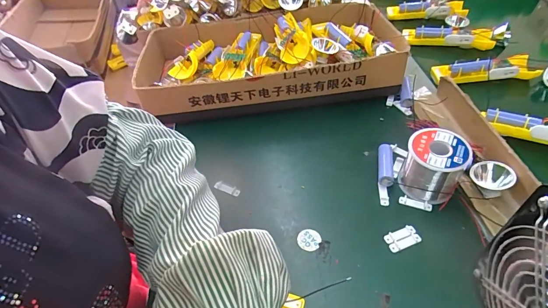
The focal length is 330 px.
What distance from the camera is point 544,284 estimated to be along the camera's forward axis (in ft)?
0.76

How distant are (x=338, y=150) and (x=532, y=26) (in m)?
0.77

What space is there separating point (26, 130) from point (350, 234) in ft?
1.05

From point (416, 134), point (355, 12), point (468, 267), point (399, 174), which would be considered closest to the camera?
point (468, 267)

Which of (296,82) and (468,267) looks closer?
(468,267)

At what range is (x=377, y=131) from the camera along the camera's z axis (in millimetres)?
489

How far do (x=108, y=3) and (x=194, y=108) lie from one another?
0.89 meters

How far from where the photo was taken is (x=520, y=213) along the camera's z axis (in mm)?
259

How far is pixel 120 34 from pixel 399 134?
1.832 ft

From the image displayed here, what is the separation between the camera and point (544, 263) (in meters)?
0.23

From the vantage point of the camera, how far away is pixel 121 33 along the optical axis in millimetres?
653

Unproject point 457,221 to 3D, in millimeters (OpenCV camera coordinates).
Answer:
(212, 78, 382)

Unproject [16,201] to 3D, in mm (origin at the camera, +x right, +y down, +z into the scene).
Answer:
(-145, 27, 187)

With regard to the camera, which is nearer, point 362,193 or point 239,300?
point 239,300

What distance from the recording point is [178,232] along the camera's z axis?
0.874ft

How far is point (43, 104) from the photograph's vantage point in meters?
0.23

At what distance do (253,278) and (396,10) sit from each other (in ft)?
2.36

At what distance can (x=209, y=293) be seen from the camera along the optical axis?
222 mm

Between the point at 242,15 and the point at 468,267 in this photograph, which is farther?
the point at 242,15

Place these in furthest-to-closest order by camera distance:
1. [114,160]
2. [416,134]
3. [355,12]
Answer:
[355,12], [416,134], [114,160]

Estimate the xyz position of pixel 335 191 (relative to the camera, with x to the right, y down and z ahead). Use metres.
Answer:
(0.079, 0.048, 0.427)

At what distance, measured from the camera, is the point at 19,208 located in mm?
186

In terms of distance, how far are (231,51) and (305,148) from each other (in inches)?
8.78
